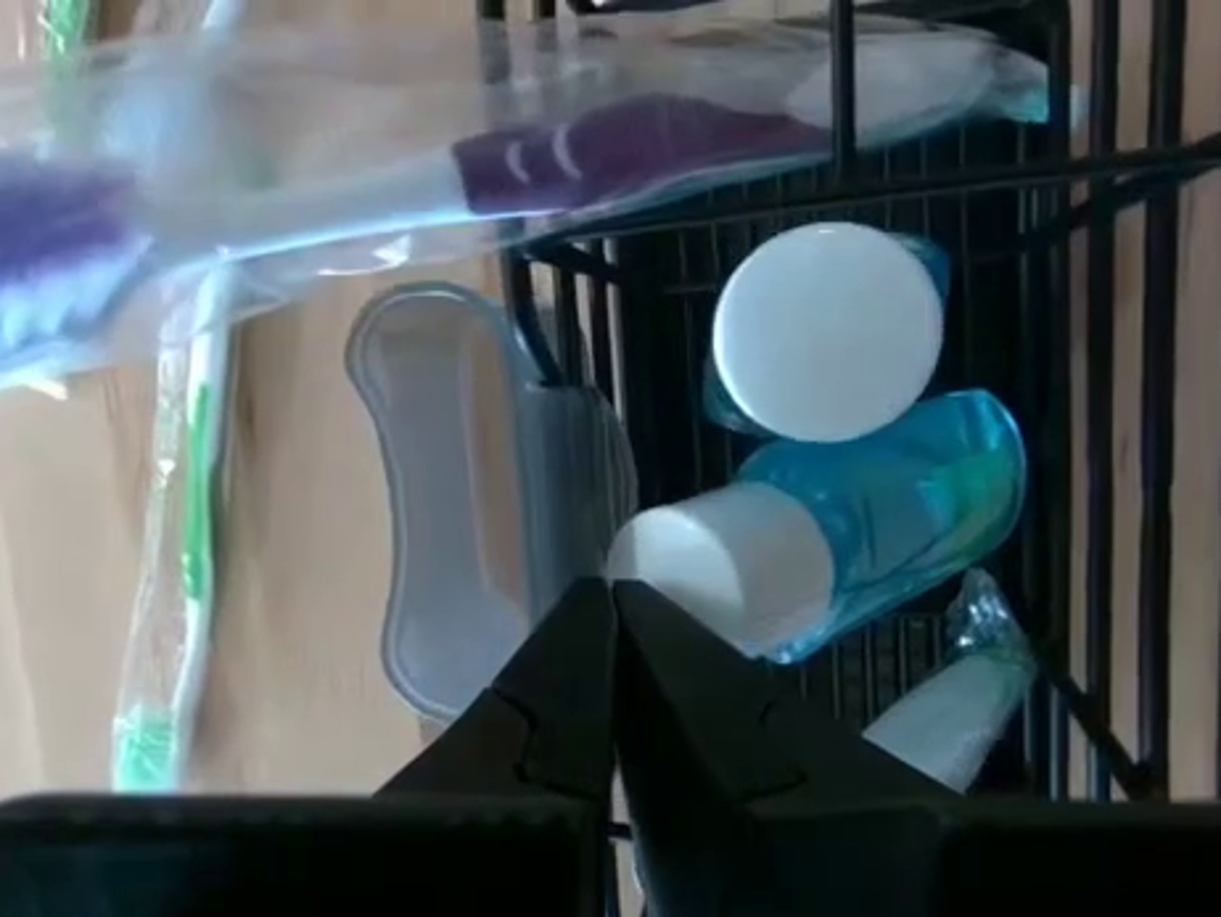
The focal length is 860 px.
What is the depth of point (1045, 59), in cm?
16.0
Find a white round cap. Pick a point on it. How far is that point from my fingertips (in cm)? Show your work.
Where the fingertips would meet: at (605, 632), depth ≈ 11.0 cm
White round cap: at (828, 313), depth ≈ 9.0 cm
Forward = object depth − fingertip depth = 9.0 − 11.0 = -2.0 cm
Right of the fingertips ≈ 2.2 cm
Down from the fingertips ≈ -3.7 cm
Distance = √(forward² + right² + down²) = √((-2.0)² + 2.2² + (-3.7)²) = 4.7 cm
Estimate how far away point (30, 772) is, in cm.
27.2
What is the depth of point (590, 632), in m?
0.09
